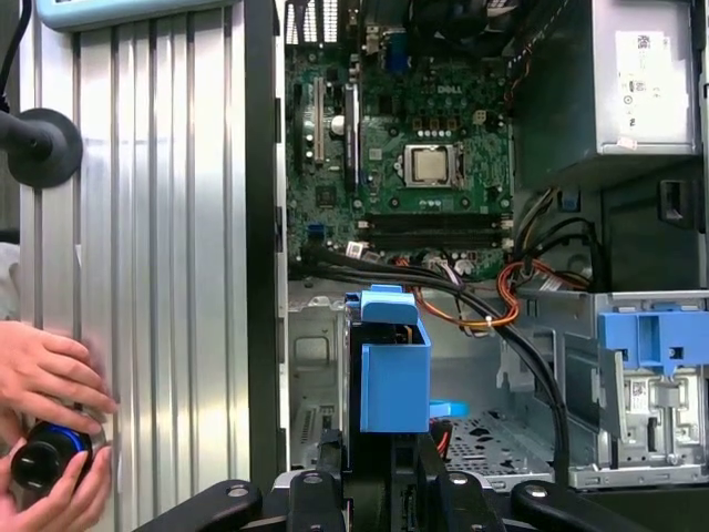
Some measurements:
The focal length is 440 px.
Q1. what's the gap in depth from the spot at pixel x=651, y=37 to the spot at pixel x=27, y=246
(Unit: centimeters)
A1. 12.2

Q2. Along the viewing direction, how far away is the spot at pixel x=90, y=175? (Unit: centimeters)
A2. 45.9

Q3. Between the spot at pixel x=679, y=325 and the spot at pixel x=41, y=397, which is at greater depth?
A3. spot at pixel x=41, y=397

